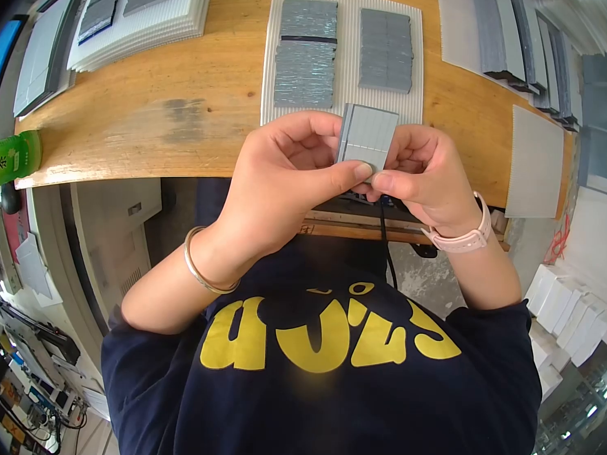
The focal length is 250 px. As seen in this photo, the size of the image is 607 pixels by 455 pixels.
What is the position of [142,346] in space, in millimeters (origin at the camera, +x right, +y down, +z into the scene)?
(-154, 108, 179)

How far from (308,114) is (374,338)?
0.184 m

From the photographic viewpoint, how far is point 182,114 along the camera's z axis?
0.678 ft

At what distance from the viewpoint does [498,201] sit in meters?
0.255

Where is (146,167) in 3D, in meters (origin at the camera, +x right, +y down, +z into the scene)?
(-0.167, -0.064, 0.221)

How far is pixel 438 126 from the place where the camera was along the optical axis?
221 mm

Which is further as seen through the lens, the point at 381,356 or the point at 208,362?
the point at 381,356

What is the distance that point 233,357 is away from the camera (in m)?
0.163

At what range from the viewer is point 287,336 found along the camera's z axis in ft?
0.617

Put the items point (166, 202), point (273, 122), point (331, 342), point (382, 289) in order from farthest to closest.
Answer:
point (166, 202)
point (382, 289)
point (331, 342)
point (273, 122)

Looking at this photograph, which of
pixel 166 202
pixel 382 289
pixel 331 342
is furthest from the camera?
pixel 166 202

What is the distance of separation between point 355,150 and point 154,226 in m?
1.020

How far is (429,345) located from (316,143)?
0.629 ft

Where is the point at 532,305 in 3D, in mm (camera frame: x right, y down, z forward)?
(1703, 576, 1211)

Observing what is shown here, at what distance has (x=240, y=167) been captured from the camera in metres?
0.155

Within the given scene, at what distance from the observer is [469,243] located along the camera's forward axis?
0.186 meters

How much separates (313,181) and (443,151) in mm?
103

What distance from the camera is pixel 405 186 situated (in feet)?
0.492

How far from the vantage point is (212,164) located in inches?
8.89

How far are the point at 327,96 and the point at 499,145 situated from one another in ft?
0.735

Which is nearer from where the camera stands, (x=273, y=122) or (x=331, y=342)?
(x=273, y=122)

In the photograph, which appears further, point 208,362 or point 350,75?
point 350,75

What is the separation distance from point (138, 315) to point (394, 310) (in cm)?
25.1
